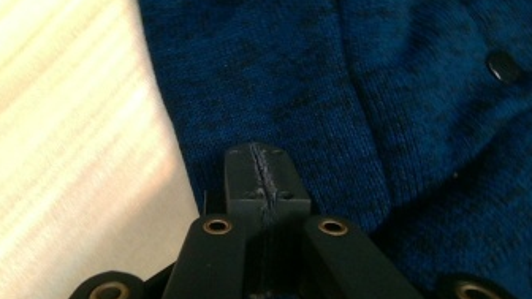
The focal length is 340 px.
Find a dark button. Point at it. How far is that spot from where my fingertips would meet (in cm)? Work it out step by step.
Where the fingertips would meet: pixel (254, 170), depth ≈ 11.2 cm
Dark button: pixel (502, 64), depth ≈ 12.6 cm
Forward = object depth - fingertip depth = 12.6 - 11.2 = 1.4 cm
Right of the fingertips ≈ 9.4 cm
Down from the fingertips ≈ -3.8 cm
Straight-line distance = √(forward² + right² + down²) = √(1.4² + 9.4² + (-3.8)²) = 10.2 cm
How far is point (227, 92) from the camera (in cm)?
11.0
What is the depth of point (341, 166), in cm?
9.9
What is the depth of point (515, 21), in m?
0.138
